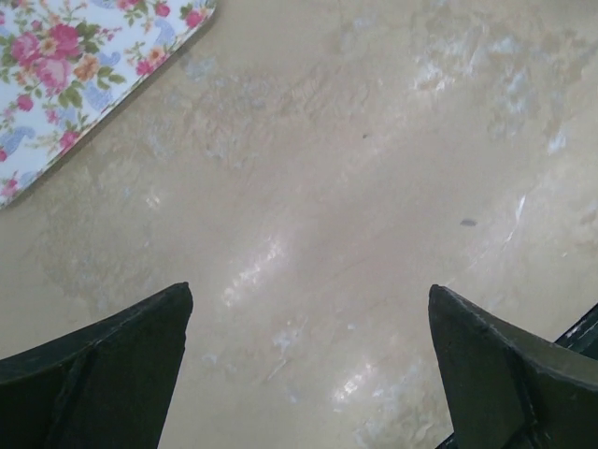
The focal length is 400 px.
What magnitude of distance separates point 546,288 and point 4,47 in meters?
0.557

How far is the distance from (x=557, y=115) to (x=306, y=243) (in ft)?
0.864

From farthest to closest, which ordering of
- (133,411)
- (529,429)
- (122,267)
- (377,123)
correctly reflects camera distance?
(122,267) → (377,123) → (133,411) → (529,429)

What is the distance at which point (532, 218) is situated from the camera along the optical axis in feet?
1.179

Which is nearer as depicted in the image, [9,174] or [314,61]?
[314,61]

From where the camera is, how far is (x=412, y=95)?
0.366 meters

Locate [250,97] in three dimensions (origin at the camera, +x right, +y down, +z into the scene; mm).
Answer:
(-44, -118, 380)

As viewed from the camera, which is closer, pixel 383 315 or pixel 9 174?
pixel 383 315

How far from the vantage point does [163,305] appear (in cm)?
12.5

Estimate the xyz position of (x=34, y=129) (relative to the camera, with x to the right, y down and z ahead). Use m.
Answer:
(-0.248, -0.089, 0.395)

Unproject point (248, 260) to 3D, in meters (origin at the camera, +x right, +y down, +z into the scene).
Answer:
(-0.047, 0.034, 0.385)

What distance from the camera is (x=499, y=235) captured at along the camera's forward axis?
1.190ft

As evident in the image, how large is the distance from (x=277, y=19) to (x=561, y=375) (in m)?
0.384

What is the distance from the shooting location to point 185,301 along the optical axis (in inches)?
5.68

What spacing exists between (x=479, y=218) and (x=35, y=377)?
36.4cm

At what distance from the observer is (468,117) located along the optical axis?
1.188 feet

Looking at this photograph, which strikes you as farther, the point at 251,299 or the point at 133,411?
the point at 251,299

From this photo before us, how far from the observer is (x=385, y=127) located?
369mm

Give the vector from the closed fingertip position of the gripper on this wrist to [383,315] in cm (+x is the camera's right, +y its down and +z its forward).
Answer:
(7.6, 6.1, 22.7)

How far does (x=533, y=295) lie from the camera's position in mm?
361

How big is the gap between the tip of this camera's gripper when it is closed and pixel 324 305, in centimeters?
23.8

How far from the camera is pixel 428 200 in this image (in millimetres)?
368

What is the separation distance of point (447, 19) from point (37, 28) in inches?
14.99

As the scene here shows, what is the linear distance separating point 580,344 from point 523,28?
0.302 m

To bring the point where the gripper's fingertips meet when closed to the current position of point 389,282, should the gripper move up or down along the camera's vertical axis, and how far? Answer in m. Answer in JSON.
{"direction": "down", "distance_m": 0.030}

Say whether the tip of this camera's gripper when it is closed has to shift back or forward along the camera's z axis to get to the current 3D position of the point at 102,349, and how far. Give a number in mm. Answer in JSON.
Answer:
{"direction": "back", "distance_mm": 56}

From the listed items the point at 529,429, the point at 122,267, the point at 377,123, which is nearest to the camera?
the point at 529,429
